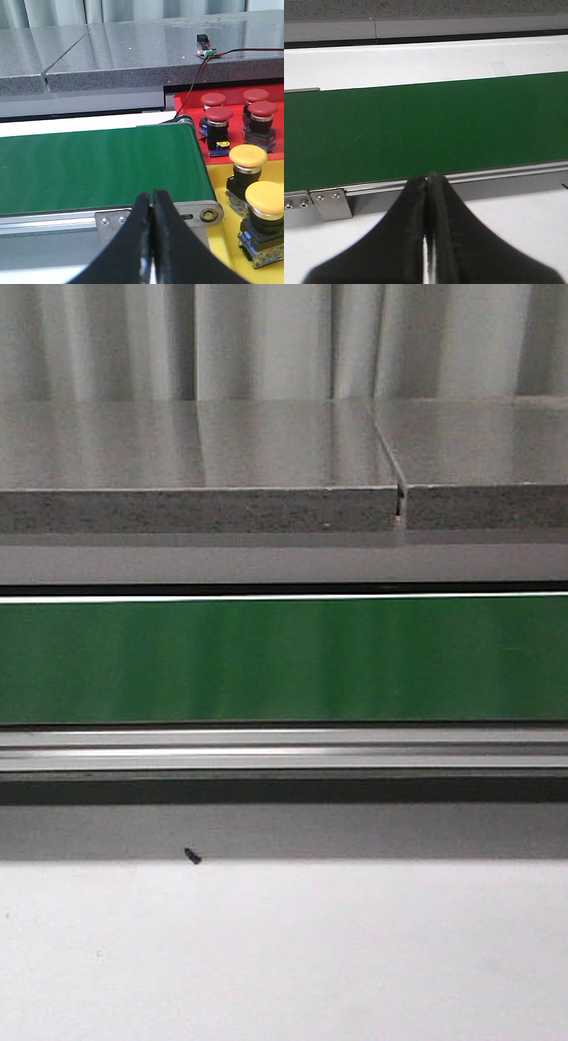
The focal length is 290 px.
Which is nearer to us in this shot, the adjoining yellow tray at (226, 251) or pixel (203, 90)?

adjoining yellow tray at (226, 251)

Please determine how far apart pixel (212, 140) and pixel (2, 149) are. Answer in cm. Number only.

27.3

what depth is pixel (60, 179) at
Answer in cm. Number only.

30.7

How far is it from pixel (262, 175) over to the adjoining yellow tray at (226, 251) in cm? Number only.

13.8

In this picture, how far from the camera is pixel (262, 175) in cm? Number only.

36.8

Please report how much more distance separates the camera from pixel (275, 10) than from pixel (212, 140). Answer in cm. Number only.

61.1

